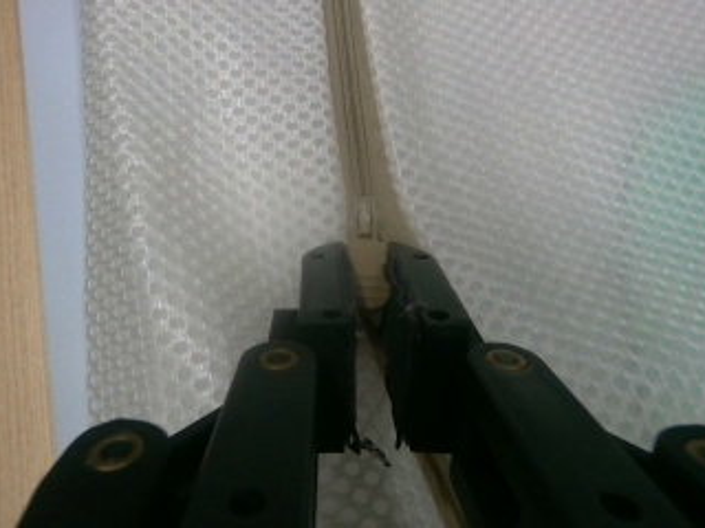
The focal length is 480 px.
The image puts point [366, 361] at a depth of 9.7 centimetres.
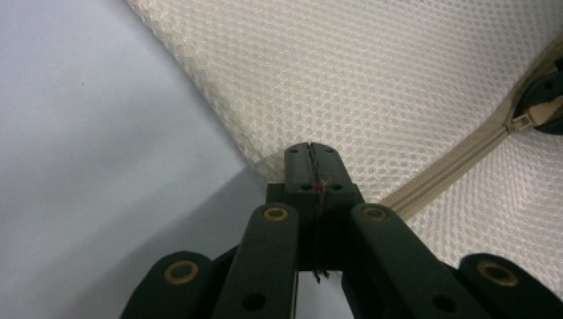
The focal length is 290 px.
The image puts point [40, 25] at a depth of 10.6 centimetres.
